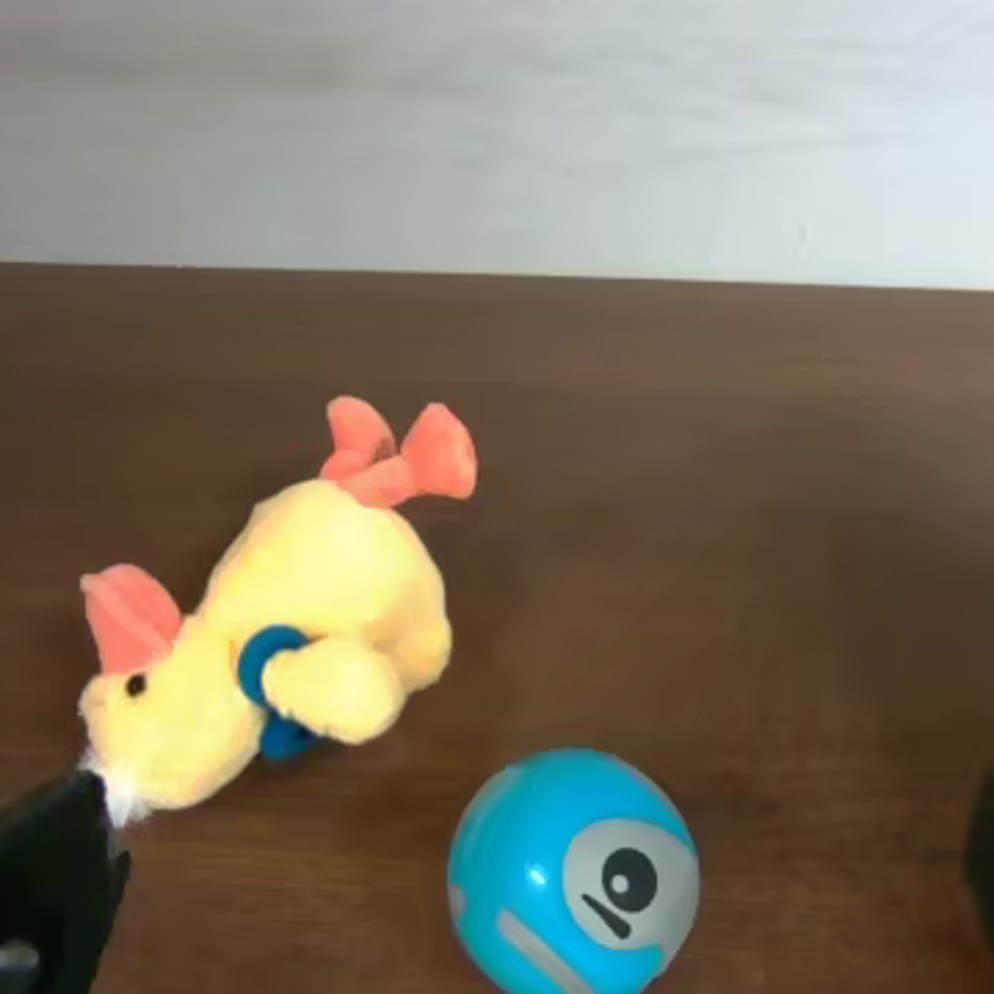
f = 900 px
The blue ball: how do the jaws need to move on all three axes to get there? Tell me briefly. 0.2 inches to the right, 3.2 inches down and 2.4 inches forward from the fingertips.
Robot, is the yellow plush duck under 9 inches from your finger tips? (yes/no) Yes
